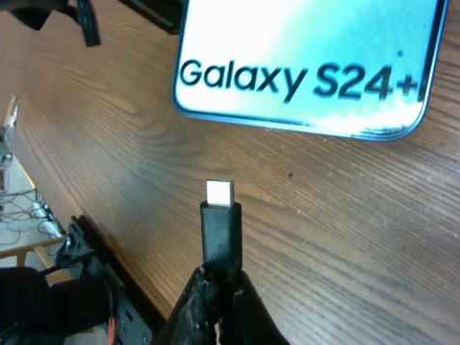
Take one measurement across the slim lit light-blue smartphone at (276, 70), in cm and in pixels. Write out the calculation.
True size ≈ 7.6 cm
Edges: (173, 70), (435, 70)
Apparent size = 435 - 173 = 262 px
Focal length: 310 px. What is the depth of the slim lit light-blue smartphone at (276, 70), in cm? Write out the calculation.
Depth = focal length · true size / apparent size = 310 · 7.6 / 262 = 9.0 cm
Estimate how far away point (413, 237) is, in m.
0.217
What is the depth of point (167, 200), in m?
0.383
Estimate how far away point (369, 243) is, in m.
0.235
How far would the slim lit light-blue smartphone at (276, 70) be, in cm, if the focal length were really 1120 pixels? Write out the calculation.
Depth = focal length · true size / apparent size = 1120 · 7.6 / 262 = 32.5 cm
